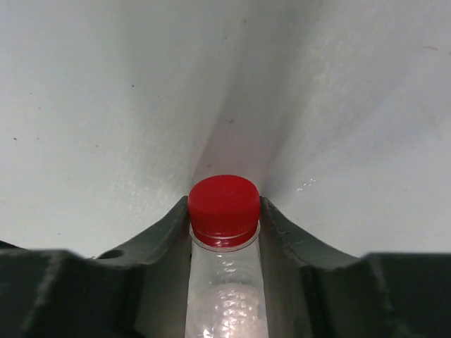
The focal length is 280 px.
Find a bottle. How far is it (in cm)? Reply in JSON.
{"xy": [221, 248], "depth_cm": 12.0}
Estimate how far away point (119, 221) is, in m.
0.171
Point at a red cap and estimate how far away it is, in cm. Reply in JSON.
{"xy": [224, 201], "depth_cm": 11.8}
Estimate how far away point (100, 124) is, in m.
0.132
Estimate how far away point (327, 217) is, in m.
0.157
